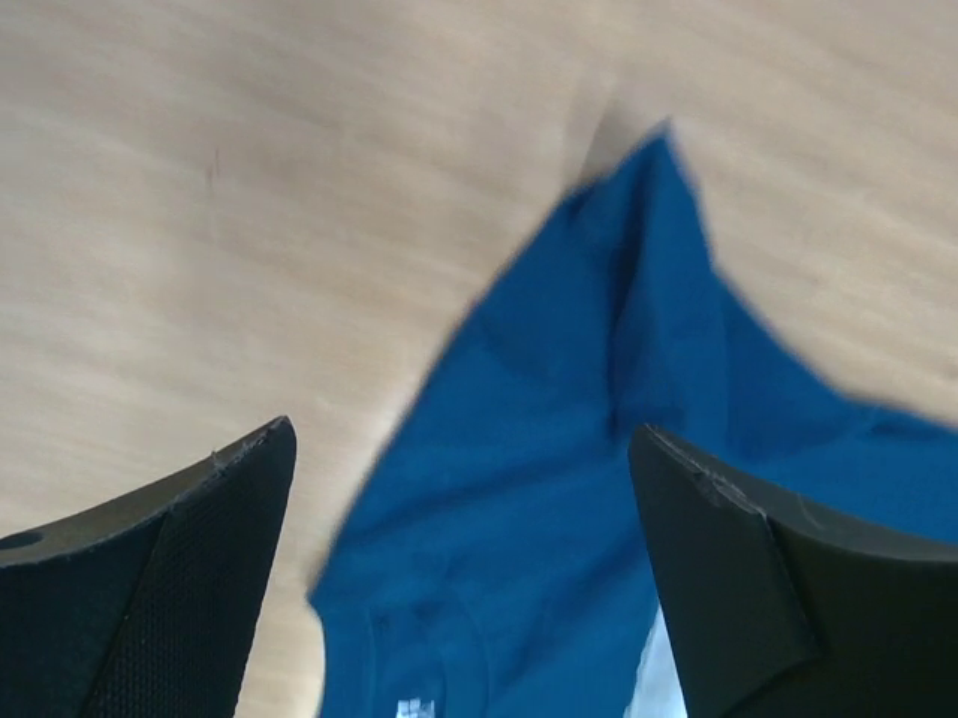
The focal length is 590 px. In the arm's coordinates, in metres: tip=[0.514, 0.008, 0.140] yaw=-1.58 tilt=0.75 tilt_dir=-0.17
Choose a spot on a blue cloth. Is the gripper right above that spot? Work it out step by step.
Blue cloth: at (487, 590)
Where the gripper would land: (429, 366)
Error right in the image ~ 0.028 m
Error up in the image ~ -0.114 m
Image right, in the arm's axes = (cos(yaw), sin(yaw)) = (cos(-1.58), sin(-1.58)) = (-0.009, -1.000)
Image up, in the arm's axes = (-sin(yaw), cos(yaw)) = (1.000, -0.009)
Move = error right * image right + error up * image up = 0.028 * (-0.009, -1.000) + (-0.114) * (1.000, -0.009) = (-0.114, -0.027) m
Goal = tip + move = (0.514, 0.008) + (-0.114, -0.027) = (0.400, -0.019) m
Length of the move = sqrt((-0.114)**2 + (-0.027)**2) = 0.117 m
Lined up (within 0.02 m)? 0.117 >= 0.02, so no
